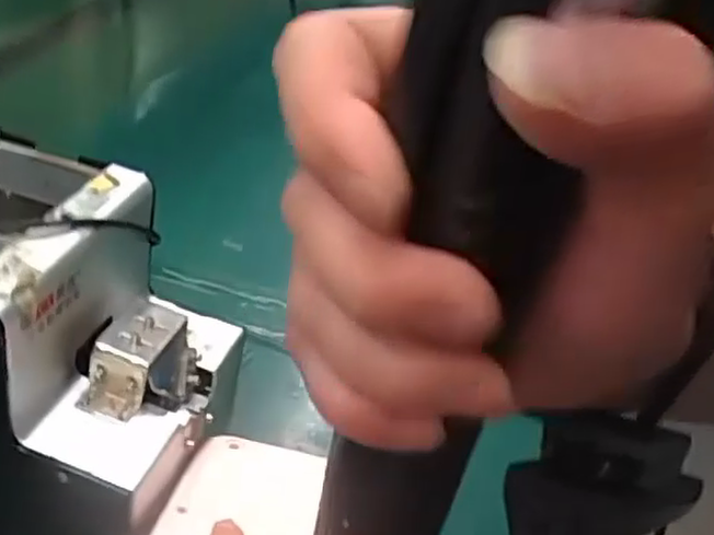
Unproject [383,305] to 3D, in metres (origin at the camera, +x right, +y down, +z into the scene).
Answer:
(0.004, 0.008, 0.161)

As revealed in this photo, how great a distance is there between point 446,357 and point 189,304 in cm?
39.0

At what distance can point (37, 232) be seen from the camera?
0.977 ft

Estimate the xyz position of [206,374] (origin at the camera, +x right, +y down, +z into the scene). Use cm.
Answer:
(-7.0, 5.0, 35.5)

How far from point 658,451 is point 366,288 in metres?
0.128

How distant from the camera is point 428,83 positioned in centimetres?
15.5

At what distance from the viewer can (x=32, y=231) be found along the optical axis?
29.7 cm

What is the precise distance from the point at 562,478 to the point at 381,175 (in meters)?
0.131

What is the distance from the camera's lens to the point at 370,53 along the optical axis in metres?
0.167

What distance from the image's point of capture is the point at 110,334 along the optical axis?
0.324 m

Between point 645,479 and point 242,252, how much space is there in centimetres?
39.6

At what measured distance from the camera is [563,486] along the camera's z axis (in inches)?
9.50

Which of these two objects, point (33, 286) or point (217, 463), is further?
point (217, 463)

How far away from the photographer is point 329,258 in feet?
0.538

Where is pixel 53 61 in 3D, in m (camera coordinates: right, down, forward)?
(-0.386, -0.260, 0.976)

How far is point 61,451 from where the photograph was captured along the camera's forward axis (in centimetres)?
29.0

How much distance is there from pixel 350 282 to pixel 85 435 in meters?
0.189

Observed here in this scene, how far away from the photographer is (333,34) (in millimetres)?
168
